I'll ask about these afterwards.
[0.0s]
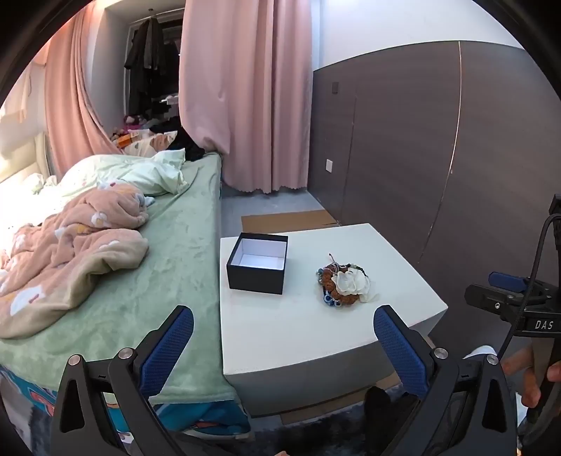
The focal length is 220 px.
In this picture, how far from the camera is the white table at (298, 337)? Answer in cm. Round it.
Depth: 32cm.
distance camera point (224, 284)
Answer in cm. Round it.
Point (224, 284) sits about 41cm away.
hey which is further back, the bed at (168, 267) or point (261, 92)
The farther one is point (261, 92).
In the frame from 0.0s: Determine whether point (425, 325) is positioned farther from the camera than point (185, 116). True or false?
false
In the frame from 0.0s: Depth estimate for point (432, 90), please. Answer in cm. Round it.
Its depth is about 52cm.
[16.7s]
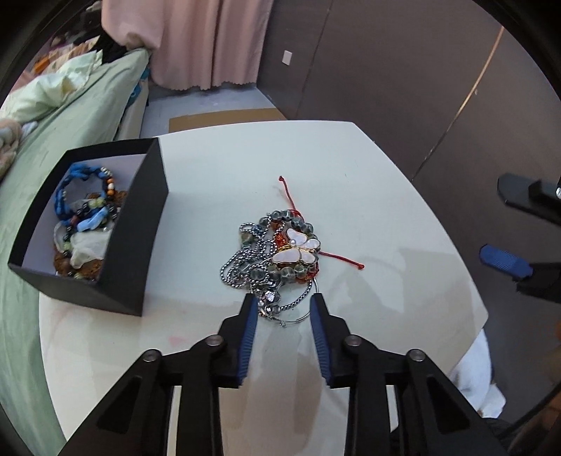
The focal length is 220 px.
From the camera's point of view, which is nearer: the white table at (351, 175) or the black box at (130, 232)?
The black box is closest.
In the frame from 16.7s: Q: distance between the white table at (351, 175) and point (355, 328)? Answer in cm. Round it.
The distance is about 17cm.
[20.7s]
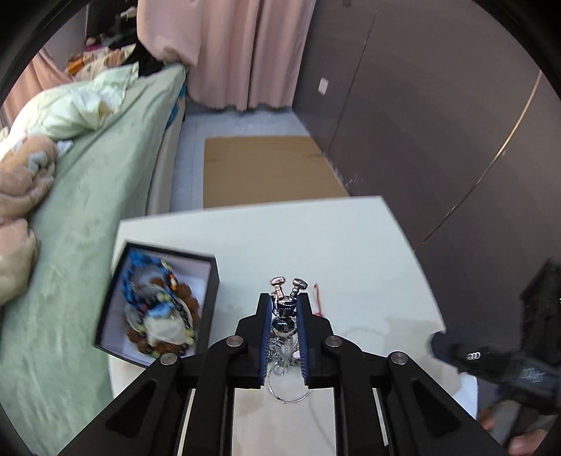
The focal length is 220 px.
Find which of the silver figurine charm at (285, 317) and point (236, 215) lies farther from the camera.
I'd go with point (236, 215).
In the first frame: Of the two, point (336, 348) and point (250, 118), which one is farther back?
That would be point (250, 118).
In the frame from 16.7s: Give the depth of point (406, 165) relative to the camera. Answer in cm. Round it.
56cm or so.
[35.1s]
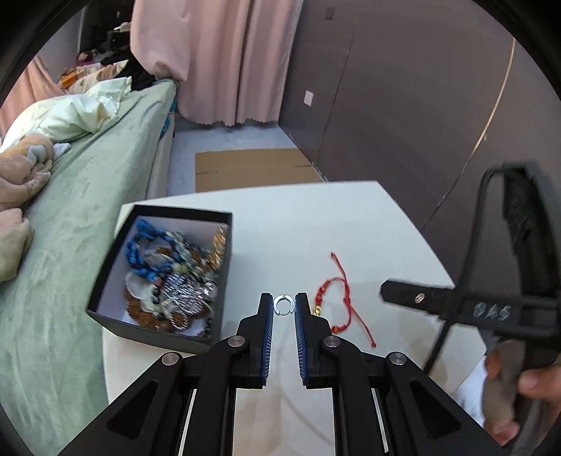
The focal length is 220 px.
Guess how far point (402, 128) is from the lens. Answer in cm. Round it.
Somewhere near 60cm.
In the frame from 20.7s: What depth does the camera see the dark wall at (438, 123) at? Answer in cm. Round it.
It's 45cm away.
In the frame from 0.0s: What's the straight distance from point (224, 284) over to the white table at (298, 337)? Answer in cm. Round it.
roughly 18cm
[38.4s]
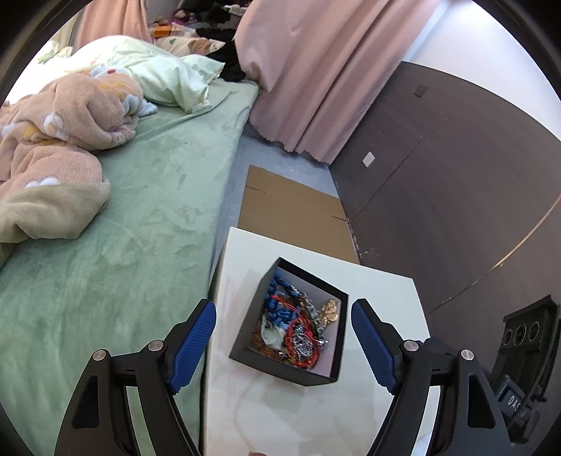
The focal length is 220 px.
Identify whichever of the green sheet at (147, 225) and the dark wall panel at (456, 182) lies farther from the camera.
The dark wall panel is more distant.
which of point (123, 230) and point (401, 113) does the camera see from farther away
Point (401, 113) is farther.
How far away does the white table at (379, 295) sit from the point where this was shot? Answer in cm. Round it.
Somewhere near 37cm.
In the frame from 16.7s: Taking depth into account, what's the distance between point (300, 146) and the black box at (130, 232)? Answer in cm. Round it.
21cm
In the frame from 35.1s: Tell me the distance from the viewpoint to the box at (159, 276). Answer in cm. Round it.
It's 16cm away.
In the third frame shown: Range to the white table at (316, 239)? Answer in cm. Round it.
Around 29cm.
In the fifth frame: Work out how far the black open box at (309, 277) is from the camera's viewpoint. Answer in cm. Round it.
Estimated at 25cm.
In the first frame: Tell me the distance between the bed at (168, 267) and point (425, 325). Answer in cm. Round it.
They're about 56cm apart.
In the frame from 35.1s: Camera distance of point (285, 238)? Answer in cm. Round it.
I'd say 25cm.
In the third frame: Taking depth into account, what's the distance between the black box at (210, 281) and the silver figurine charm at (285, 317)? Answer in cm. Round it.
That's roughly 9cm.
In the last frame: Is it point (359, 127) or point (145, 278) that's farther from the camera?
Point (359, 127) lies farther out.
